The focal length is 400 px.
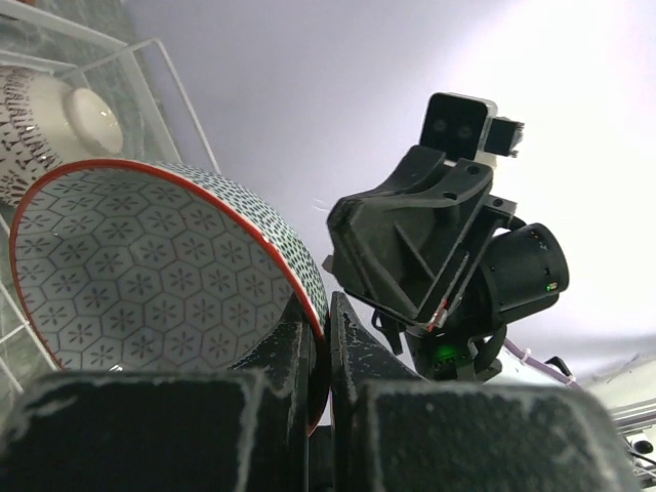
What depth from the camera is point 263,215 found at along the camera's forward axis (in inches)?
4.84

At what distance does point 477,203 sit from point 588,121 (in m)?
0.620

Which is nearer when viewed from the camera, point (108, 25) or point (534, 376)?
point (534, 376)

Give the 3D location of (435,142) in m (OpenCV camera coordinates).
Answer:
(0.074, -0.072, 0.274)

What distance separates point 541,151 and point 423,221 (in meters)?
0.611

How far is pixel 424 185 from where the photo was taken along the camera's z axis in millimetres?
228

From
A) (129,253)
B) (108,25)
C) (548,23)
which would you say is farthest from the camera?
(548,23)

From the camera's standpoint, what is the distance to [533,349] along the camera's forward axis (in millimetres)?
769

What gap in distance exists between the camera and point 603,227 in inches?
28.21

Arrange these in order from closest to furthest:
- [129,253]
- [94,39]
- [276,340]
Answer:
[276,340], [129,253], [94,39]

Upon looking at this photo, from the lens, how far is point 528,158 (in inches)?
27.68

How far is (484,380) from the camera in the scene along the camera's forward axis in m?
0.346

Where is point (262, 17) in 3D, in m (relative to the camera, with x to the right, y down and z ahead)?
(-0.111, -0.401, 0.692)

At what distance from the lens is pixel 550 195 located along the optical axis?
713 mm

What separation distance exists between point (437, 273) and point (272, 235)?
123 millimetres

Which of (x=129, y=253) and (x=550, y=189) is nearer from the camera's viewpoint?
(x=129, y=253)

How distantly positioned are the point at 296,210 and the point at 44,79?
497 mm

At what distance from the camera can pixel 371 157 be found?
0.720 meters

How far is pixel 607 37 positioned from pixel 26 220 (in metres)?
0.839

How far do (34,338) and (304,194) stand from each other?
0.506 m

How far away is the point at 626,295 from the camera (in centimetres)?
73.7

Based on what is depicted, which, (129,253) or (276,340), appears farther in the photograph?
(129,253)

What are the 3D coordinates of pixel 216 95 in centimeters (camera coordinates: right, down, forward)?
(-19.8, -27.5, 72.0)
